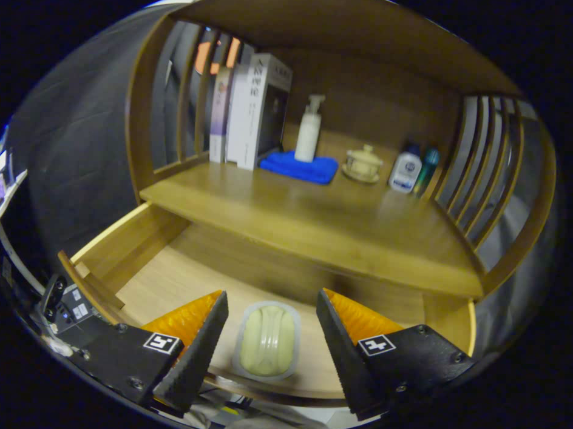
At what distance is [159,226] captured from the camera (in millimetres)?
261

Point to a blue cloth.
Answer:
(304, 169)

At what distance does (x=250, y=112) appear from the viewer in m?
0.293

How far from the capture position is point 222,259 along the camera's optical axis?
0.294m

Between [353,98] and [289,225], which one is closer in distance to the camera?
[289,225]

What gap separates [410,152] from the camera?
345 mm

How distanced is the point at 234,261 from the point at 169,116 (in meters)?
1.094

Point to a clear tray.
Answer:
(246, 328)

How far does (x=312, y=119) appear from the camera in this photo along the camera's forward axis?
1.214 feet

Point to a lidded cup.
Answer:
[363,163]

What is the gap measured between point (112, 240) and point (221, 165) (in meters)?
0.258

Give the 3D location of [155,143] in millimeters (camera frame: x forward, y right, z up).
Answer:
(798, -693, 437)

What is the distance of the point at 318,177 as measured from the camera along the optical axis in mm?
333

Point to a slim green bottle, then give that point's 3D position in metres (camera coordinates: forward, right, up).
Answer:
[426,169], at (0.354, 0.325, 0.120)

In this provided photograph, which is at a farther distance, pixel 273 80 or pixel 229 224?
pixel 273 80

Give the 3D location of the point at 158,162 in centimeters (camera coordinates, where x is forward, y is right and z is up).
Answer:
(85.8, -69.3, 32.7)

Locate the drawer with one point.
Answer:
(175, 274)

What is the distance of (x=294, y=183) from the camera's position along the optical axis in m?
0.320

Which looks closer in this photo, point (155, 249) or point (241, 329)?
point (241, 329)

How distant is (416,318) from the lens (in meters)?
0.217

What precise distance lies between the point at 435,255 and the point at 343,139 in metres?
0.345

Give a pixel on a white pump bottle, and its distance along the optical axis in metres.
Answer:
(309,130), 0.385 metres

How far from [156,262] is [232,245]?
0.138 meters
